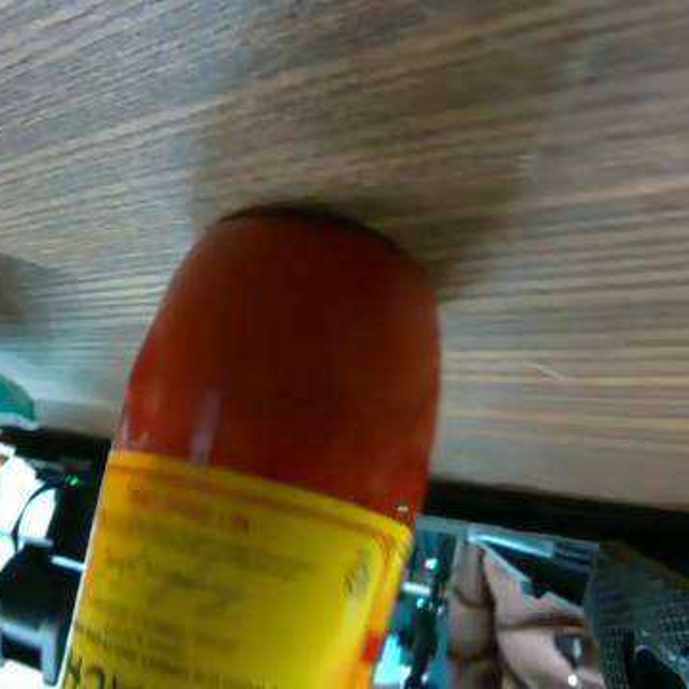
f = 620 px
### Relative to the gripper's current aim, how far over and up or down is the bottle at (268,462)?
Adjust 3 mm left and 15 mm up.

### How far in the gripper's pointing direction does the bottle at (268,462) lie beyond the fingertips?
6 mm more.

